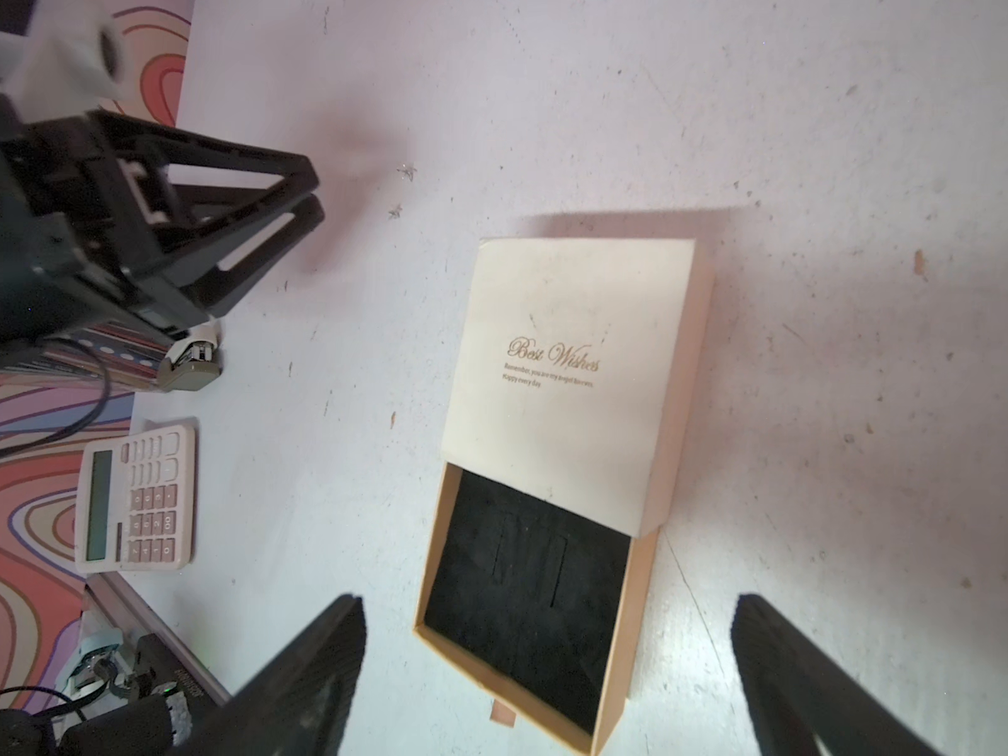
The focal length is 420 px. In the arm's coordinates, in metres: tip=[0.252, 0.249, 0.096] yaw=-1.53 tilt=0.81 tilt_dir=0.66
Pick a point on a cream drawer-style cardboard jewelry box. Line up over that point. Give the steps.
Cream drawer-style cardboard jewelry box: pixel (586, 313)
Going straight down, the gripper lands at: (655, 554)
Error right in the picture ≈ -0.016 m
Error up in the picture ≈ 0.083 m
Picture right, in the arm's axes = (cos(yaw), sin(yaw)) = (cos(-1.53), sin(-1.53)) = (0.041, -0.999)
Picture up, in the arm's axes = (-sin(yaw), cos(yaw)) = (0.999, 0.041)
Move = error right * picture right + error up * picture up = -0.016 * (0.041, -0.999) + 0.083 * (0.999, 0.041) = (0.082, 0.019) m
New position = tip + move = (0.252, 0.249) + (0.082, 0.019) = (0.334, 0.268) m
Distance to move = sqrt(0.082^2 + 0.019^2) = 0.084 m
Lined up before moving (within 0.02 m)? 0.084 >= 0.02, so no
